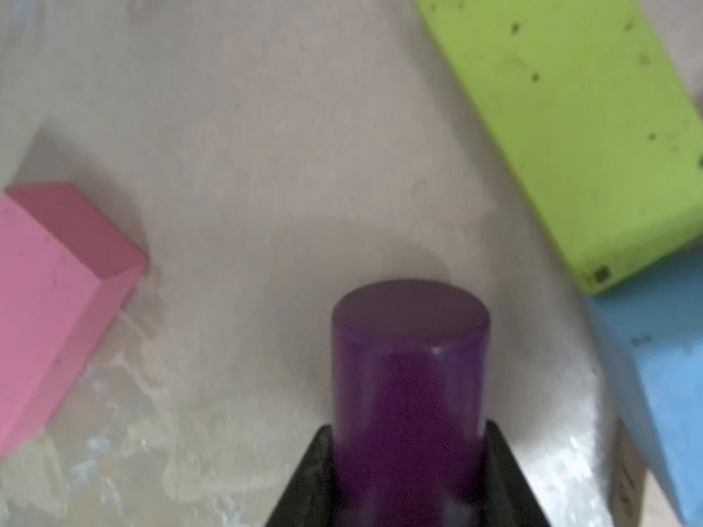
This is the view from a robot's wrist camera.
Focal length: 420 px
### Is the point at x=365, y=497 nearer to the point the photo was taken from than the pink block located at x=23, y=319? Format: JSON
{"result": true}

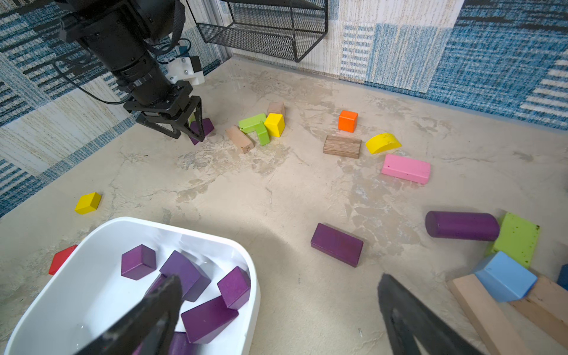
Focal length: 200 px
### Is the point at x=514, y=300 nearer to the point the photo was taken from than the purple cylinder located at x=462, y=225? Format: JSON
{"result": true}

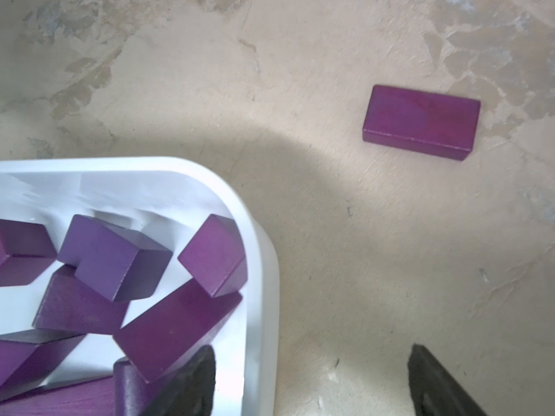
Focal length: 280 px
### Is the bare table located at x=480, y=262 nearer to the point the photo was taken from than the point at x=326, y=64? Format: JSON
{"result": true}

